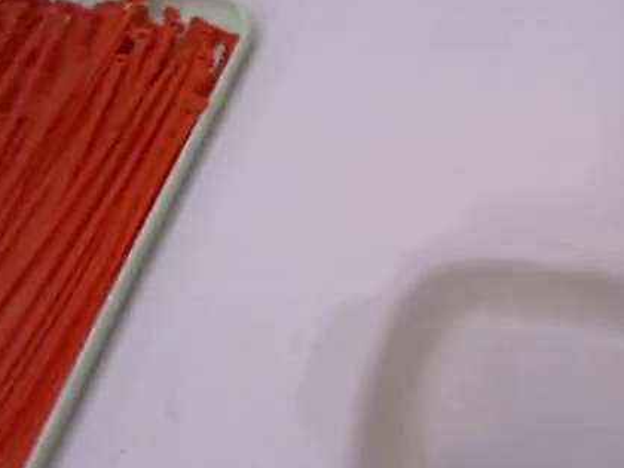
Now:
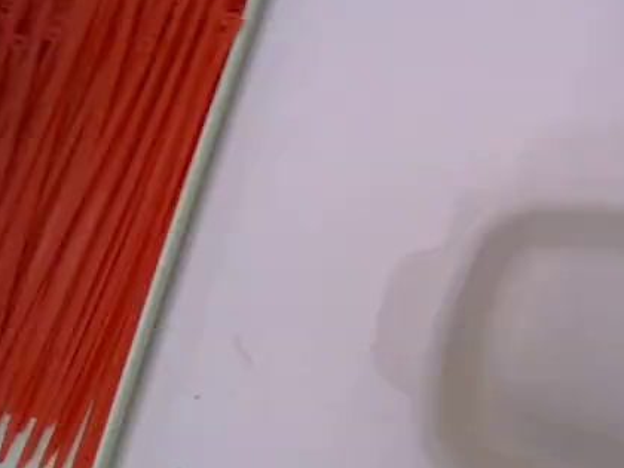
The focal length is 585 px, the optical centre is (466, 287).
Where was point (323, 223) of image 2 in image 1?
[266, 285]
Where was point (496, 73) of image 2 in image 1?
[439, 153]
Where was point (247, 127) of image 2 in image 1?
[202, 197]
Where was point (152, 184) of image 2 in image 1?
[102, 246]
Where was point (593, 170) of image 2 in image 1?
[526, 238]
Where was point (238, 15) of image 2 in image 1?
[205, 99]
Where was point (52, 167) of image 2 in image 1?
[7, 229]
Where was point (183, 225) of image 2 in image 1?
[128, 285]
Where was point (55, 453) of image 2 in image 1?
out of view
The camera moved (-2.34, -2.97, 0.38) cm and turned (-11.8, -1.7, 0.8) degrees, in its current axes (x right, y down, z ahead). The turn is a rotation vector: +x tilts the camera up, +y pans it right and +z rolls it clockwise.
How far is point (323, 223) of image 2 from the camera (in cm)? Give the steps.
Match in image 1: (266, 285)
Lens distortion: small
Corrected for the turn = (266, 285) rotated by (11.8, 1.7, -0.8) degrees = (280, 166)
Disparity in y = 166 - 223 = -57 px
Pixels from centre = 166 - 287 = -121 px
Depth = (focal length * move down - pixels from centre * move ahead) / disparity = (585 * (-2.97) - (-121) * 0.38) / (-57) = (-1737.45 - (-45.98)) / (-57) = -1691.47 / (-57) = 29.7 cm
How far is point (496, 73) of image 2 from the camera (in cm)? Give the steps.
Match in image 1: (439, 153)
Lens distortion: small
Corrected for the turn = (439, 153) rotated by (11.8, 1.7, -0.8) degrees = (452, 18)
Disparity in y = 18 - 73 = -55 px
Pixels from centre = 18 - 287 = -269 px
Depth = (focal length * move down - pixels from centre * move ahead) / disparity = (585 * (-2.97) - (-269) * 0.38) / (-55) = (-1737.45 - (-102.22)) / (-55) = -1635.23 / (-55) = 29.7 cm
